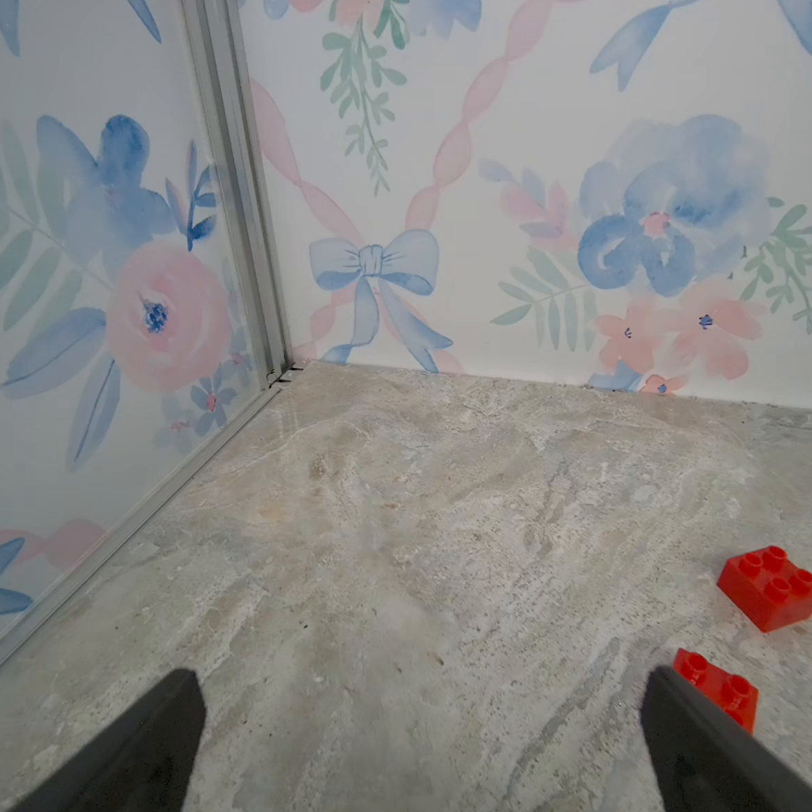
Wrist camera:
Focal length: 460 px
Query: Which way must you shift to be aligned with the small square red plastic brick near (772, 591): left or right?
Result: right
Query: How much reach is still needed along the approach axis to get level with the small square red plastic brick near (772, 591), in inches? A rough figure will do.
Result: 4
